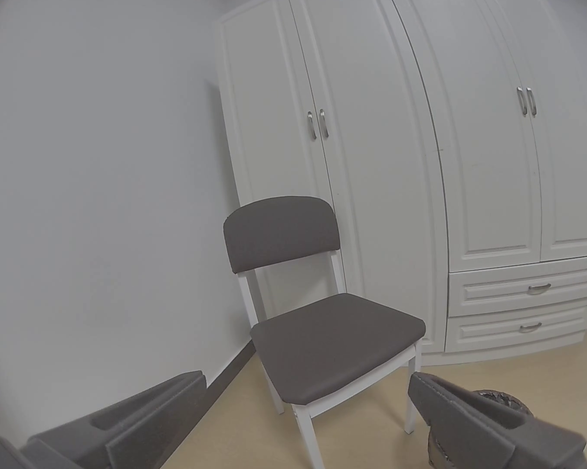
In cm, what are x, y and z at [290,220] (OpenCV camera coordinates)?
(-1.1, -4.6, 72.5)

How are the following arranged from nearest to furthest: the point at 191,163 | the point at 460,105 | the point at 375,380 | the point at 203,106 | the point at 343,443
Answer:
1. the point at 375,380
2. the point at 343,443
3. the point at 460,105
4. the point at 191,163
5. the point at 203,106

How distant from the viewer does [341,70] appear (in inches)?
29.03

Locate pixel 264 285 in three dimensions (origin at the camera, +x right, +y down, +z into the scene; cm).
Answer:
(-13.2, 22.8, 98.9)

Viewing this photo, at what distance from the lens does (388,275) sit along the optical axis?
2.614 ft

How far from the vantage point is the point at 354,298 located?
70.9 cm

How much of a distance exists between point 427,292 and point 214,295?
93.0 cm

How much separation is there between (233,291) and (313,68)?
108.2cm

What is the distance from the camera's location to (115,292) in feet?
1.93

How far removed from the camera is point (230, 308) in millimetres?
1103

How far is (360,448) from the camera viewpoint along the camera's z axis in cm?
49.7

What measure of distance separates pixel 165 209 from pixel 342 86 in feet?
2.67

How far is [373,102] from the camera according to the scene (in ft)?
2.37

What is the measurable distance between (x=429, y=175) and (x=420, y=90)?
0.31m

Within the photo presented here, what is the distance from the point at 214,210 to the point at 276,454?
1085mm

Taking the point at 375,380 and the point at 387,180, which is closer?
the point at 375,380

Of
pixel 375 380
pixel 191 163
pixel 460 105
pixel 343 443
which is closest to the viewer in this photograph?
pixel 375 380

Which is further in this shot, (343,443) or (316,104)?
(316,104)

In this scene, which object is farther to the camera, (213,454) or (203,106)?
(203,106)

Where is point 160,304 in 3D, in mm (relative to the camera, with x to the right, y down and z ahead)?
(-497, 247, 737)

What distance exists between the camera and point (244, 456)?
53.3 centimetres

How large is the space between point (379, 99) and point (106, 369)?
4.099 feet

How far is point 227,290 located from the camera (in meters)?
1.11
